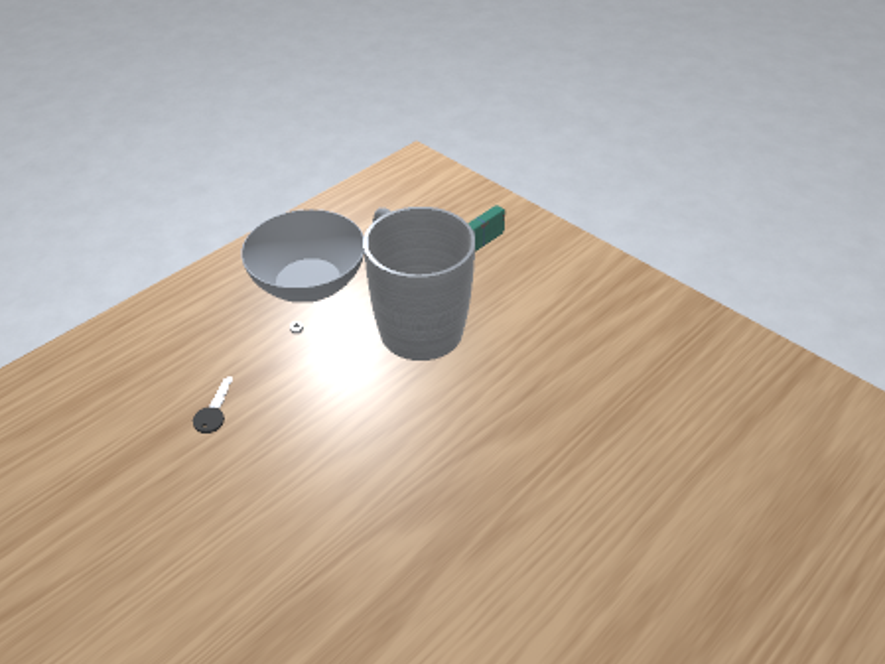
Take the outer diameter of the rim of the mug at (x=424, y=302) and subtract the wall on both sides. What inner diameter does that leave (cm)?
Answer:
8
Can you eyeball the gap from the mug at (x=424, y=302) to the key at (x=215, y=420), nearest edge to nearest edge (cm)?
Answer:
12
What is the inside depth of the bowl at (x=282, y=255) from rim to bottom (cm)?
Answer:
4
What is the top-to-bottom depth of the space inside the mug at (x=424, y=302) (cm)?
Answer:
9
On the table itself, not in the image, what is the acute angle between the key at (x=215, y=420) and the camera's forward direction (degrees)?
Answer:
20
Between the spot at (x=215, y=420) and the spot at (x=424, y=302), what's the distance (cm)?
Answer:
18
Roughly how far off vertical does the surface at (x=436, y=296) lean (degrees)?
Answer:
2
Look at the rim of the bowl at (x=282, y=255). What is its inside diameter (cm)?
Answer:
10
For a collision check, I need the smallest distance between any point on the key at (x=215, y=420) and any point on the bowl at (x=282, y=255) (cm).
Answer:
8
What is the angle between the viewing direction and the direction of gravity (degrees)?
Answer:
45
